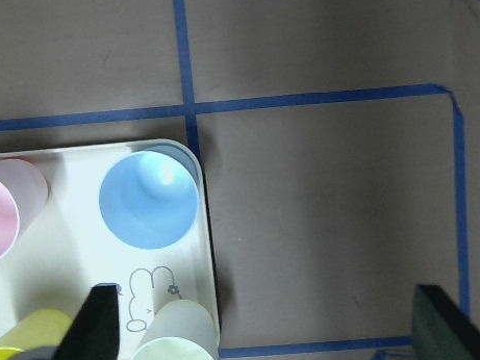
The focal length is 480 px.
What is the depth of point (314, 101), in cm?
43.0
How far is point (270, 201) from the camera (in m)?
0.443
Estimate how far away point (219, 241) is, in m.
0.450
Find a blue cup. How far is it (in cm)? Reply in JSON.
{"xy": [148, 198], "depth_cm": 43.6}
